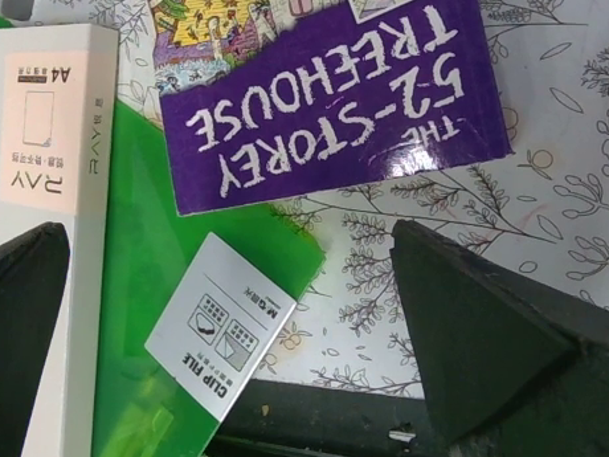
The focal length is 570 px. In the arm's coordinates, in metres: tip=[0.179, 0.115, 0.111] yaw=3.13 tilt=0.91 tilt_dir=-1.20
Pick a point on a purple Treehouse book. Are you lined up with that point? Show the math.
Purple Treehouse book: pixel (326, 80)
Where the gripper would land if it went straight down: (341, 194)
Gap right in the image ≈ 0.001 m
Gap up in the image ≈ 0.047 m
Image right, in the arm's axes = (cos(yaw), sin(yaw)) = (cos(3.13), sin(3.13)) = (-1.000, 0.012)
Image up, in the arm's axes = (-sin(yaw), cos(yaw)) = (-0.012, -1.000)
Move = gap right * image right + gap up * image up = 0.001 * (-1.000, 0.012) + 0.047 * (-0.012, -1.000) = (-0.002, -0.047) m
New position = tip + move = (0.179, 0.115) + (-0.002, -0.047) = (0.177, 0.068) m
Distance to move = sqrt((-0.002)^2 + (-0.047)^2) = 0.047 m
Lined up (within 0.02 m)? 0.047 >= 0.02, so no
